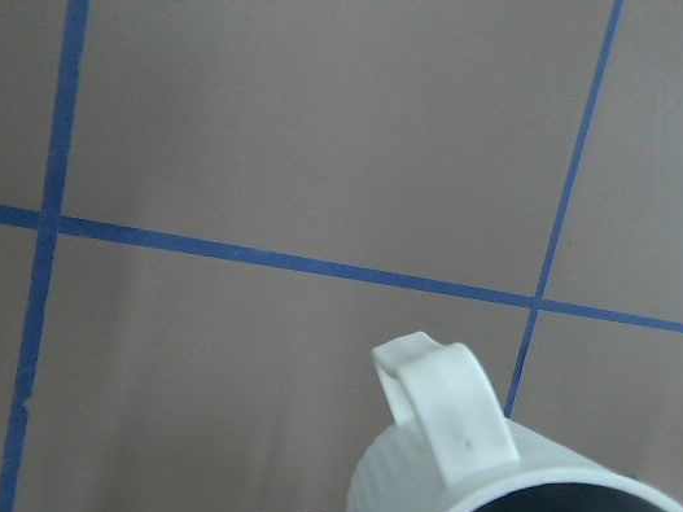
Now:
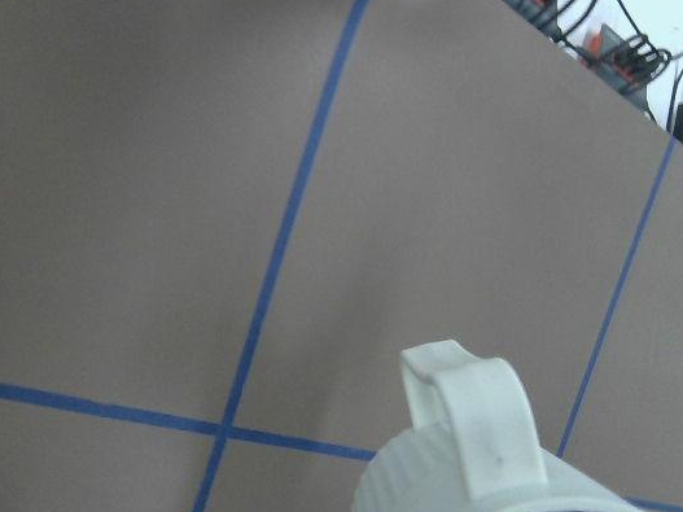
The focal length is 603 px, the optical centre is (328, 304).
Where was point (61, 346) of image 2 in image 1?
out of view
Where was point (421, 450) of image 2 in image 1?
moved
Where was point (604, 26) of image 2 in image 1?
out of view
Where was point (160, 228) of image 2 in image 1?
out of view
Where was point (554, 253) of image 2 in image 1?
out of view
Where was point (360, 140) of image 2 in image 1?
out of view
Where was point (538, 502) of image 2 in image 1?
moved
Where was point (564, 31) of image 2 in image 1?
out of view
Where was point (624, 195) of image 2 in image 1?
out of view
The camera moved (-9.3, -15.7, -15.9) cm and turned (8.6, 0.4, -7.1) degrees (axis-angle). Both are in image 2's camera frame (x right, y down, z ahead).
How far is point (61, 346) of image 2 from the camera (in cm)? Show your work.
Match in image 1: out of view, so can't triangulate
Depth ~ 39.9 cm
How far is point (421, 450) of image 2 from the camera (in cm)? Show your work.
Match in image 1: it moved, so can't triangulate
Depth ~ 23.0 cm
